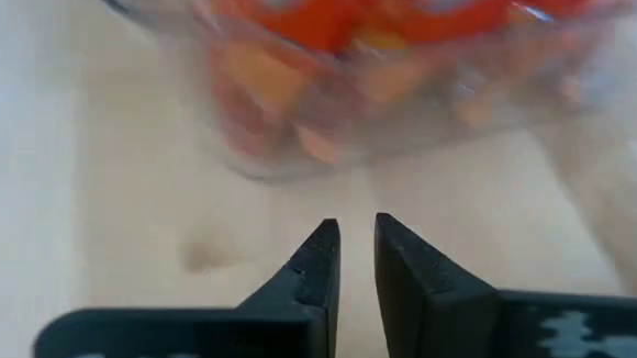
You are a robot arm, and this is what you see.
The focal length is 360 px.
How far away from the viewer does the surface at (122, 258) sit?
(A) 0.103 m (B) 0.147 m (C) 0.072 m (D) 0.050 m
B
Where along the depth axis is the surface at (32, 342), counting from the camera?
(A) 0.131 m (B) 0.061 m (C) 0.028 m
A
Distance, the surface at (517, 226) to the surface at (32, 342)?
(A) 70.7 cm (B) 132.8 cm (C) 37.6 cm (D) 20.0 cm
D
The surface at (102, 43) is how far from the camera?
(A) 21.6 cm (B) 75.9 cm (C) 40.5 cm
A
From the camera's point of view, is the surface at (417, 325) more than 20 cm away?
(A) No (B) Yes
A
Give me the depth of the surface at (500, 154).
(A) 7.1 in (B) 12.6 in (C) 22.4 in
A
